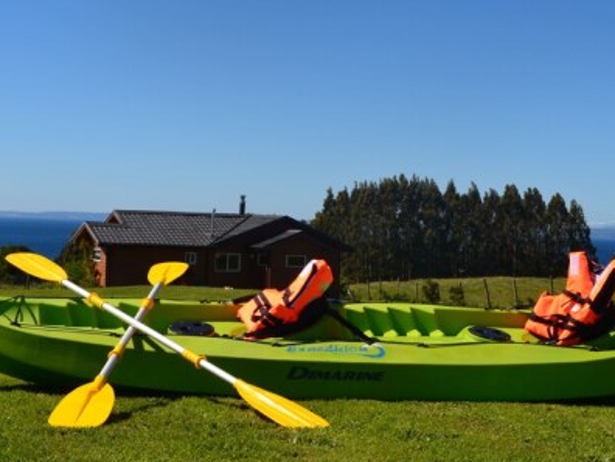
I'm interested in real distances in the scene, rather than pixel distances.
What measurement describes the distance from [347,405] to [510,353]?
1.91 metres

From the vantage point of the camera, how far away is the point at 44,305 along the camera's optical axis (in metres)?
9.38

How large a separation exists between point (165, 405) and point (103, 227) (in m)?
28.1

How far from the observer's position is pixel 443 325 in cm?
1053

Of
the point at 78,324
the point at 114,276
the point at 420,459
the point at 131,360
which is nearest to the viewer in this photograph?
the point at 420,459

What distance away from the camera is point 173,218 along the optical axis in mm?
36567

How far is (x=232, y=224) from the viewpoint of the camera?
3691 centimetres

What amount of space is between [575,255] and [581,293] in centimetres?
55

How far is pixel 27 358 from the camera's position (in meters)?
7.78

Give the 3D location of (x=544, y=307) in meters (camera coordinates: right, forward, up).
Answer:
(2.85, 9.76, -0.92)

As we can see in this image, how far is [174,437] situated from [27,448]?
1096mm

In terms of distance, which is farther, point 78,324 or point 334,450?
point 78,324

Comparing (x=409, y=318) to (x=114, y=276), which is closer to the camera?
(x=409, y=318)

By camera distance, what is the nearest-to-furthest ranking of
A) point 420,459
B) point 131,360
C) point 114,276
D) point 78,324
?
1. point 420,459
2. point 131,360
3. point 78,324
4. point 114,276

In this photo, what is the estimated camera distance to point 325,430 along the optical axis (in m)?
6.74

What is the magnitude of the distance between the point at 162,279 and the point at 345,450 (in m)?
4.24

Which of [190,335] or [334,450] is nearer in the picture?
[334,450]

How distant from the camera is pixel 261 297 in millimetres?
9377

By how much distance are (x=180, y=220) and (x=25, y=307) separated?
90.3 ft

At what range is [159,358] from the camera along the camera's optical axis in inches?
310

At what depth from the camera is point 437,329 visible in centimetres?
1051

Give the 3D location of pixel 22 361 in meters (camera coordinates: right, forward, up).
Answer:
(-2.77, 7.80, -1.27)

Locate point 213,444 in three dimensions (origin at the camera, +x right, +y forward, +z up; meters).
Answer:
(-0.72, 6.14, -1.63)
